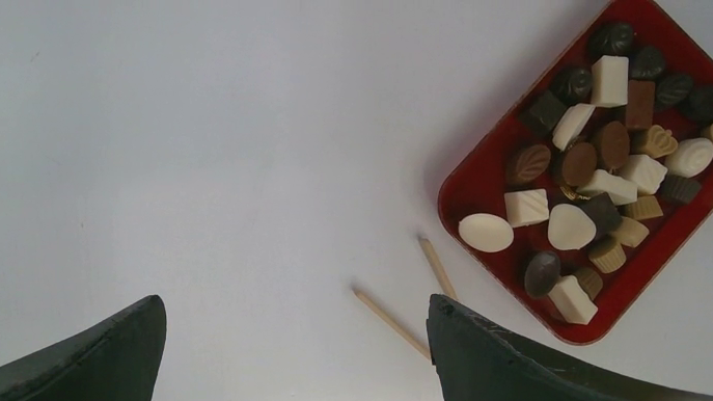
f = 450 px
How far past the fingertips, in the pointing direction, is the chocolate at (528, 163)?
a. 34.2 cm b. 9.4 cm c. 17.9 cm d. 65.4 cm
c
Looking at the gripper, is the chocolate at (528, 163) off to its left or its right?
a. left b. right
b
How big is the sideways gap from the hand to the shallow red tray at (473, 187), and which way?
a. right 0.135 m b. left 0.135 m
a
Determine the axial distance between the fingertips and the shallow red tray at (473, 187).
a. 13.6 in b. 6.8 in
b
